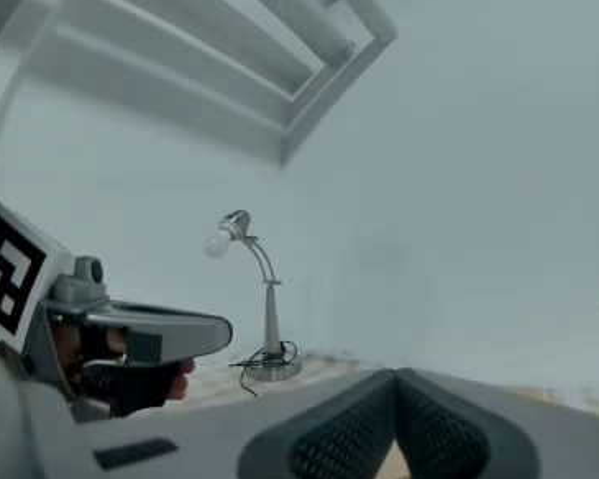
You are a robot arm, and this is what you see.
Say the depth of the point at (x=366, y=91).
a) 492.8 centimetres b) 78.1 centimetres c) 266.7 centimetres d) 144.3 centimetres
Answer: b
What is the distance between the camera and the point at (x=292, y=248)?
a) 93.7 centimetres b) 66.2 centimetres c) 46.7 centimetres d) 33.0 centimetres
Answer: a
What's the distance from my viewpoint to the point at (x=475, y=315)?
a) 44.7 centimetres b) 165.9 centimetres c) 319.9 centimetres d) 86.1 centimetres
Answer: a
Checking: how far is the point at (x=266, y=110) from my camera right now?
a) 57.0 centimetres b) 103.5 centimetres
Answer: b
